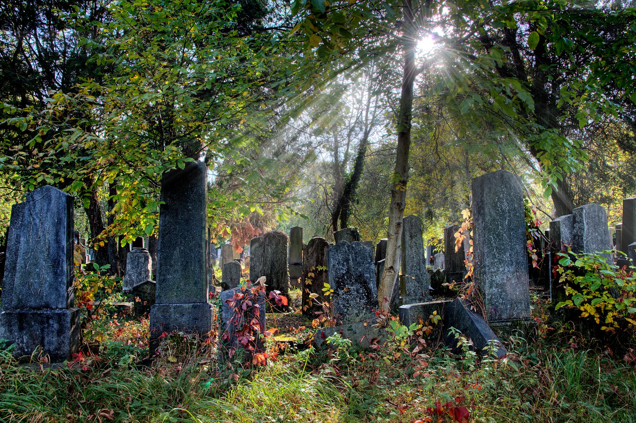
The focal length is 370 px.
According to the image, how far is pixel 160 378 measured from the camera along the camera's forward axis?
2998mm

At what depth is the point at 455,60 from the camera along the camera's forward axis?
4.34m

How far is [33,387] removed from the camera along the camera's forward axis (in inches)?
117

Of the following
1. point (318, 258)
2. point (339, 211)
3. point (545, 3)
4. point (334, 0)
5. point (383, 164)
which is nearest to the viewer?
point (334, 0)

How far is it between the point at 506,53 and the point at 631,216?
472cm

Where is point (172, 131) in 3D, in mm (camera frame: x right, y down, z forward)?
(-2186, -1201, 5551)

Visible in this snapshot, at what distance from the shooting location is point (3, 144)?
17.5 ft

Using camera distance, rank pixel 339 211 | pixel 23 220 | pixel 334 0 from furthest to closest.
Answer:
1. pixel 339 211
2. pixel 23 220
3. pixel 334 0

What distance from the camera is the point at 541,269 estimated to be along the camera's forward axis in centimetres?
802

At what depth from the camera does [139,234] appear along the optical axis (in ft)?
19.6

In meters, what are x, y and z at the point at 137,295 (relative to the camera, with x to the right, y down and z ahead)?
(-3.53, 1.63, 7.19)

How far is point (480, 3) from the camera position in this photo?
13.9 ft

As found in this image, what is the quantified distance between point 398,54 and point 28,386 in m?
5.79

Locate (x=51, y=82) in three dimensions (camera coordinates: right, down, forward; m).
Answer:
(-6.66, -3.24, 9.23)

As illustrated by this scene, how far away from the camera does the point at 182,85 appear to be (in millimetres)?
4875

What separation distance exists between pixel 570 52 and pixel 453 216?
1370cm

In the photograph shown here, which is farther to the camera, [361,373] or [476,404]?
[361,373]

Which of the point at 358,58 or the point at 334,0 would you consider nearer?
the point at 334,0

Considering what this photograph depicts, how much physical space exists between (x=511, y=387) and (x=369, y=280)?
1963 millimetres

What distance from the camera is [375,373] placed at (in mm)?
3246

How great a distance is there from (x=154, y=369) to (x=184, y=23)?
4.35m

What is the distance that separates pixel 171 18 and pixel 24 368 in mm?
4666

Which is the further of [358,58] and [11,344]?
[358,58]
